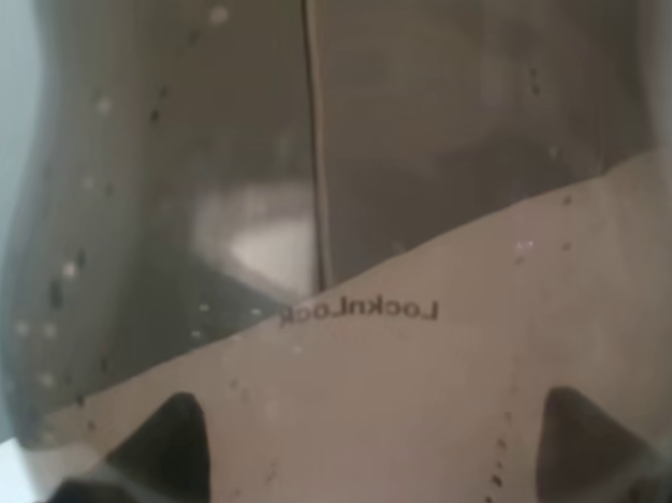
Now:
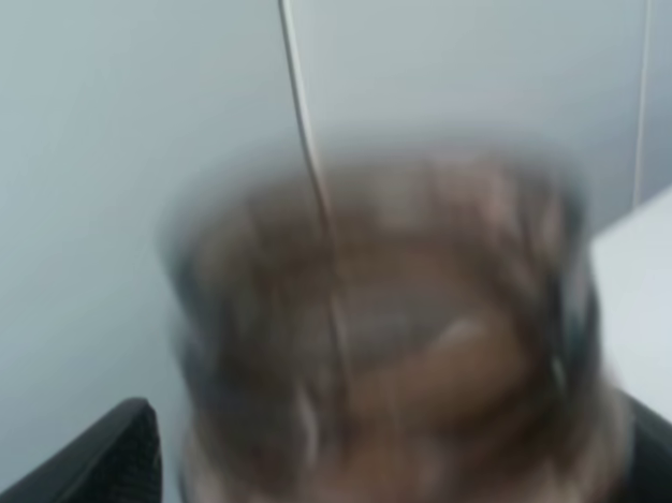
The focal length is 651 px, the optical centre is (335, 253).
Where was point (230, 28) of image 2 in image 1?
out of view
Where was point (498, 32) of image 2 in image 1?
out of view
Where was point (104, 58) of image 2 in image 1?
out of view
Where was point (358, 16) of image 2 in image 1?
out of view
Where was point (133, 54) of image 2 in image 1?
out of view
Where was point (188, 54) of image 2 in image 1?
out of view
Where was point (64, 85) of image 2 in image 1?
out of view
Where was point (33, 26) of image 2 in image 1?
out of view
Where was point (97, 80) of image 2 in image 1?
out of view
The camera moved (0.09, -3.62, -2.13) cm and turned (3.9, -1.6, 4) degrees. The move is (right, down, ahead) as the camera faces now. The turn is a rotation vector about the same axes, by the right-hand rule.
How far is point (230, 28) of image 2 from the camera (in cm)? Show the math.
Same point in image 1: out of view, so can't triangulate
Depth ≈ 40.9 cm
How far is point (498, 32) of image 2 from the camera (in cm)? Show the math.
Same point in image 1: out of view, so can't triangulate
Depth ≈ 51.4 cm
